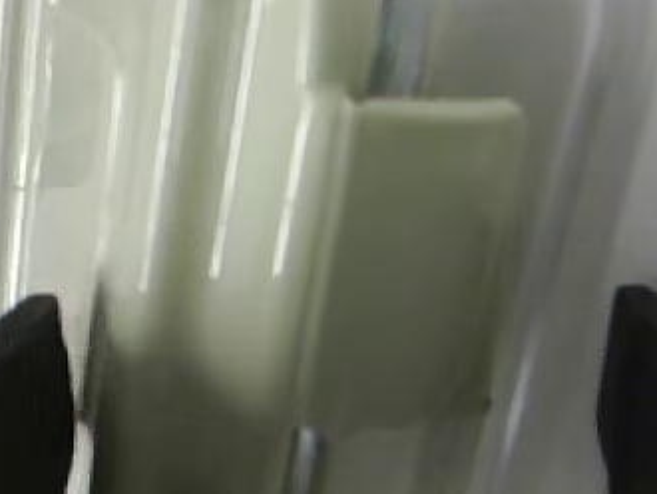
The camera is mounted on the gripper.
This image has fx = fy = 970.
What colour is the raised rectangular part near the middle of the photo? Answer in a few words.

Pale greyish green

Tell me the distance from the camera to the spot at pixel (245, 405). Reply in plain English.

Along the camera's viewing axis, the spot at pixel (245, 405) is 10.0 cm out.

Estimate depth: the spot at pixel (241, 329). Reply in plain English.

Seen from the camera, the spot at pixel (241, 329) lies at a depth of 9.8 cm.

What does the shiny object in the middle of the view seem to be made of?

It seems to be made of smooth plastic.

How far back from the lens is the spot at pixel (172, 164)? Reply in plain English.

Seen from the camera, the spot at pixel (172, 164) lies at a depth of 10.0 cm.

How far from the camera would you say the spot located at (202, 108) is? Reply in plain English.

The camera sees the spot located at (202, 108) at a depth of 9.6 cm.

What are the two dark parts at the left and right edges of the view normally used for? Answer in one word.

Gripping

